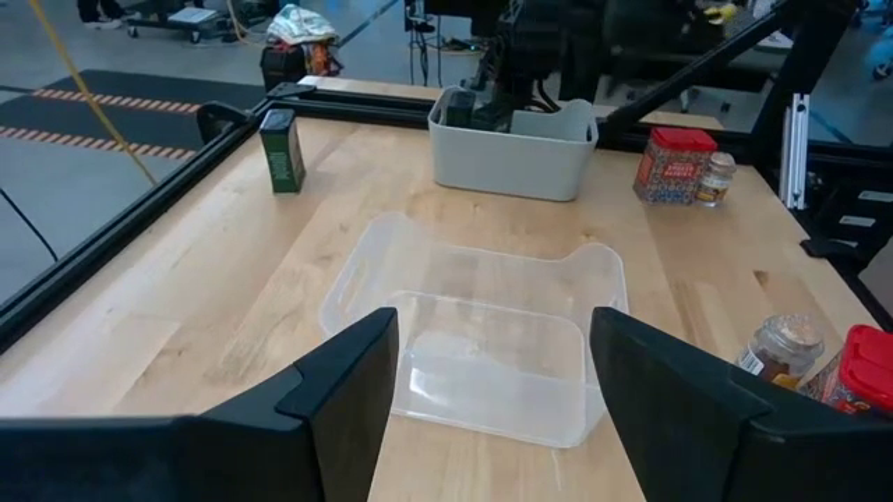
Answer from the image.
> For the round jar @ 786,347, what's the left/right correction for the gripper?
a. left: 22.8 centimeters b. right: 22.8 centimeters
b. right: 22.8 centimeters
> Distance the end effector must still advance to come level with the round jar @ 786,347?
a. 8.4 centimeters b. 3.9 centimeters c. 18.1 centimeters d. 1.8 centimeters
c. 18.1 centimeters
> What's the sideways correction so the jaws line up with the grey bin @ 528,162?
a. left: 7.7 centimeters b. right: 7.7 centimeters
b. right: 7.7 centimeters
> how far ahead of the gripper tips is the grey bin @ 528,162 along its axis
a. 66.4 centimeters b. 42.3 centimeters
b. 42.3 centimeters
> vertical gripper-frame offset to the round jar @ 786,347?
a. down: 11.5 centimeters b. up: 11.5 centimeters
a. down: 11.5 centimeters
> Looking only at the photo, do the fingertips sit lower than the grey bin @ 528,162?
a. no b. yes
b. yes
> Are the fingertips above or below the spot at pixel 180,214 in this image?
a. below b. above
a. below
